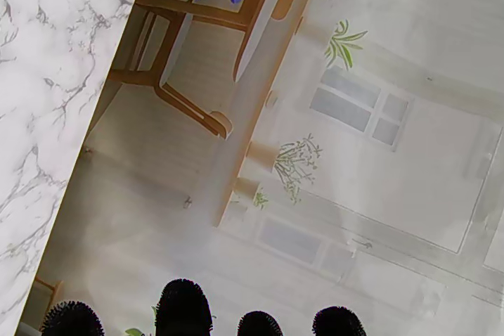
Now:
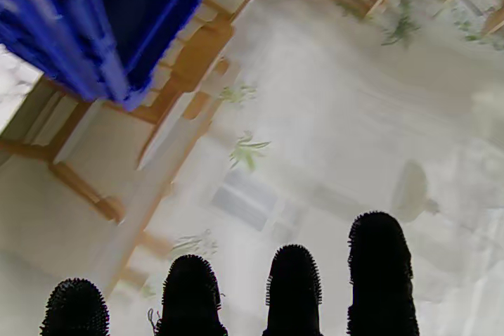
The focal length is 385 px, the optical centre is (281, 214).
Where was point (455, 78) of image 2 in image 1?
out of view
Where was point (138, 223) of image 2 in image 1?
[243, 134]
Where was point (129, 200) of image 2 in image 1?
[232, 113]
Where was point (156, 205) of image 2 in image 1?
[258, 115]
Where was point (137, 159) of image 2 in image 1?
[233, 70]
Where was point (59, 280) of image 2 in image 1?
[182, 193]
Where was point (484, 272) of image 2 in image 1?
out of view
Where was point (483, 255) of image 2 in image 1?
out of view
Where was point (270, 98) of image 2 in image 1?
out of view
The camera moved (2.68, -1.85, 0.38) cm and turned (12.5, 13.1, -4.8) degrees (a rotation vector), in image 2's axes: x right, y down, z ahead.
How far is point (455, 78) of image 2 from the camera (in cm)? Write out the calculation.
In image 1: out of view, so can't triangulate
Estimated depth ≈ 87.3 cm
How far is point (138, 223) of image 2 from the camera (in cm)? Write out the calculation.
In image 1: (243, 134)
Lens distortion: small
With the camera's turn undone = (243, 134) rotated by (-12.5, -13.1, 4.8) degrees = (156, 211)
Parallax in x = 156 − 138 = 18 px
Pixels from centre = 156 − 281 = -125 px
Depth = (focal length × move right − pixels from centre × move ahead) ÷ parallax = (385 × 2.68 − (-125) × 0.38) ÷ 18 = (1031.8 − (-47.5)) ÷ 18 = 1079.3 ÷ 18 = 60.0 cm
